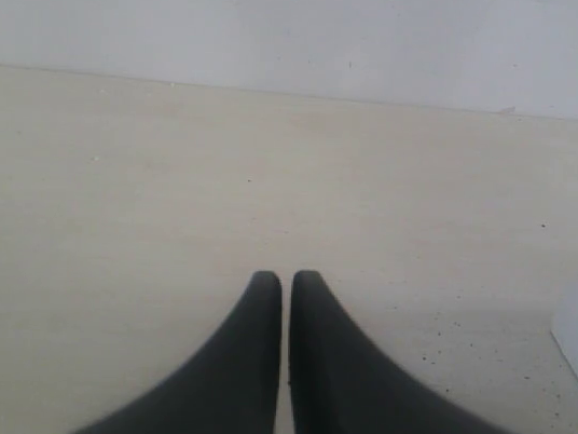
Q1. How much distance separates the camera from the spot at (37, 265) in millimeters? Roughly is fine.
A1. around 379 mm

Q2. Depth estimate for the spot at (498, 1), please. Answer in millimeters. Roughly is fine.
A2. around 623 mm

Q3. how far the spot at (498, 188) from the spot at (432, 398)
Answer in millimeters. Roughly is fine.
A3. around 517 mm

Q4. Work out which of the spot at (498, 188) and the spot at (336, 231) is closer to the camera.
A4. the spot at (336, 231)

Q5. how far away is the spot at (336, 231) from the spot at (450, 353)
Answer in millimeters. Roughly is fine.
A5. around 139 mm

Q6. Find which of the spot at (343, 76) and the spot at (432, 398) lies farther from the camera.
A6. the spot at (343, 76)

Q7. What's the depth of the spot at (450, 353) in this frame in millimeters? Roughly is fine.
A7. around 357 mm

